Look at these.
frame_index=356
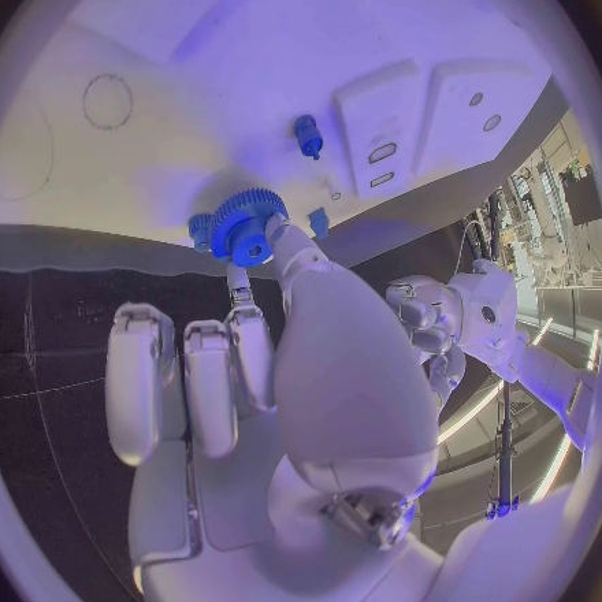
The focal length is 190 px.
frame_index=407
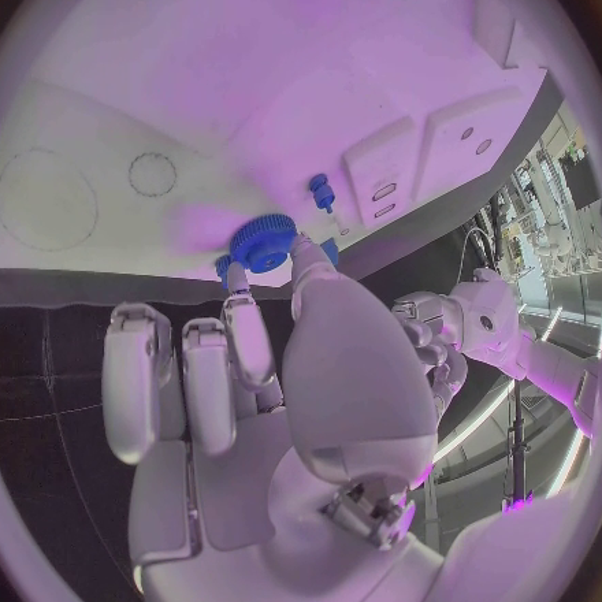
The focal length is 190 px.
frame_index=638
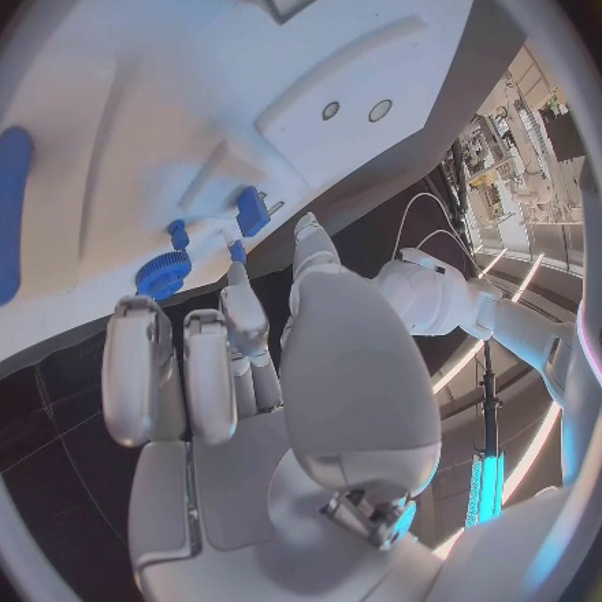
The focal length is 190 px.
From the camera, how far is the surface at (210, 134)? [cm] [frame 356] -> Approximately 7 centimeters
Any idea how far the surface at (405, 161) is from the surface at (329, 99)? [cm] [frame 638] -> Approximately 27 centimeters
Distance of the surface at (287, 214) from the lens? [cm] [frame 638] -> Approximately 23 centimeters
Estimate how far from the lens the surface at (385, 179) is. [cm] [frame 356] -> Approximately 16 centimeters
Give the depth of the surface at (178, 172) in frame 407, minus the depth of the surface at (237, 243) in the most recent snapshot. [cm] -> -15 centimeters
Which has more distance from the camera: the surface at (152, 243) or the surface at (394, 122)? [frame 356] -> The surface at (152, 243)
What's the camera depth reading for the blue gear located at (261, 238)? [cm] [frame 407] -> Approximately 13 centimeters
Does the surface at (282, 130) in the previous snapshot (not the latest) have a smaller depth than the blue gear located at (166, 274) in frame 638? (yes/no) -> Yes
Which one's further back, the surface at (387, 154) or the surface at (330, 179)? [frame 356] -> The surface at (330, 179)
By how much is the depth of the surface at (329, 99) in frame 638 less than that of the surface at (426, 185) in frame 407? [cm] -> 7 centimeters
